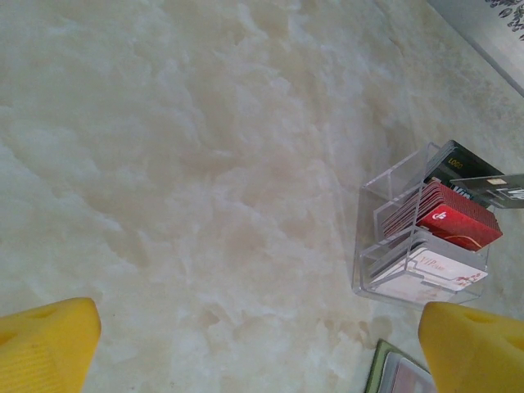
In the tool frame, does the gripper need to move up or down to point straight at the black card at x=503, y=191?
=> Down.
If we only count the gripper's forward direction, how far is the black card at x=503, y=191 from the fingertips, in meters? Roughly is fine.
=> Roughly 0.16 meters.
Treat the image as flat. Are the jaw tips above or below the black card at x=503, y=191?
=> Below.
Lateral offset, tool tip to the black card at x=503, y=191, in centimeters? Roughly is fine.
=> Right by 19 centimeters.
